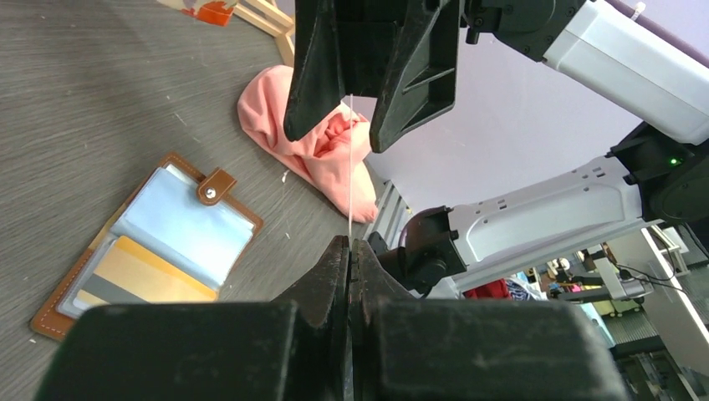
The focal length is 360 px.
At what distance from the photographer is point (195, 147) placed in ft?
1.21

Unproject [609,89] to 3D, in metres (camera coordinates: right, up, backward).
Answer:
(0.219, 0.097, -0.307)

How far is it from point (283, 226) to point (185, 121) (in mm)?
155

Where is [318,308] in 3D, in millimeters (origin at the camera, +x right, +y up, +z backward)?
(-7, -22, -76)

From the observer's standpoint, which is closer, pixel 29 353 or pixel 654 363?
pixel 29 353

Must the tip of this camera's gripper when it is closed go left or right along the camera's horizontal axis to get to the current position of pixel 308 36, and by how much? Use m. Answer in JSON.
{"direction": "left", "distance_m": 0.024}

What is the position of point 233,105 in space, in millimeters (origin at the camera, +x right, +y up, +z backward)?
(-151, 122, -451)

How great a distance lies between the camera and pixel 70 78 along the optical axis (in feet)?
0.94

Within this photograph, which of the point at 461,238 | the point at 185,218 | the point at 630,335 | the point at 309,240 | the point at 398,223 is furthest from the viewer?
the point at 630,335

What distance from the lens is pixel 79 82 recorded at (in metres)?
0.29

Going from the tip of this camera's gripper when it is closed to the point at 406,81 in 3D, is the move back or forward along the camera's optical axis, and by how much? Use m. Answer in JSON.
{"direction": "forward", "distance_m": 0.040}

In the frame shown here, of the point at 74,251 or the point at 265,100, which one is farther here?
the point at 265,100

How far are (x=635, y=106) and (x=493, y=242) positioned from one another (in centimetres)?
19.3

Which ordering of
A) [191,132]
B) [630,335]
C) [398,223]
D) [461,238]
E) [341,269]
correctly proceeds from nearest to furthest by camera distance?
[341,269] → [191,132] → [461,238] → [398,223] → [630,335]

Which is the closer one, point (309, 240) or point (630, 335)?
point (309, 240)

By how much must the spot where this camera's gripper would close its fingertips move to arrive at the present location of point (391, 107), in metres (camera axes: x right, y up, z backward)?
(0.021, 0.065, -0.031)

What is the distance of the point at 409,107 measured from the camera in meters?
0.20

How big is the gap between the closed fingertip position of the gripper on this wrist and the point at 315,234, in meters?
0.33

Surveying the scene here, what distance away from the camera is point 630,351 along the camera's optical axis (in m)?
4.33

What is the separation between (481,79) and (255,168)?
463mm

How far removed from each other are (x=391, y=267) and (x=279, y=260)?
0.16 metres

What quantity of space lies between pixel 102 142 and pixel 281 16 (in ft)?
1.32

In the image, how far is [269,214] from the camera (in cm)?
41.6

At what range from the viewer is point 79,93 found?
0.29m

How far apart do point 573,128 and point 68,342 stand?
0.78 meters

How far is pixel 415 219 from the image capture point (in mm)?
488

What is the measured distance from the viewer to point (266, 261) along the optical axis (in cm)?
37.9
